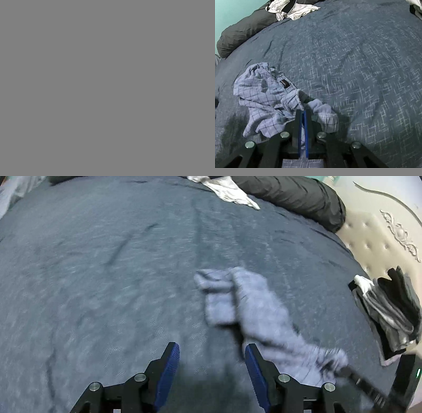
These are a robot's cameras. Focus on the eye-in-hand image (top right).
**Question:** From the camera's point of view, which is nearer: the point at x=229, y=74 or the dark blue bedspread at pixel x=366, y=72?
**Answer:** Going with the dark blue bedspread at pixel x=366, y=72.

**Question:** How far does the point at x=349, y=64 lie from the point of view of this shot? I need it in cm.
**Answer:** Its depth is about 21.2 cm.

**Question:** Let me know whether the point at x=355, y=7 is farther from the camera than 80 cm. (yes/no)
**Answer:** no

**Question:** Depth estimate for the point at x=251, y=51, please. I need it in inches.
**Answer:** Somewhere near 20.6 in.

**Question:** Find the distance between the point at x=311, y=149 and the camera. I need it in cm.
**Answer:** 6.8 cm.

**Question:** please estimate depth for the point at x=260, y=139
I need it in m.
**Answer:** Close to 0.172 m.

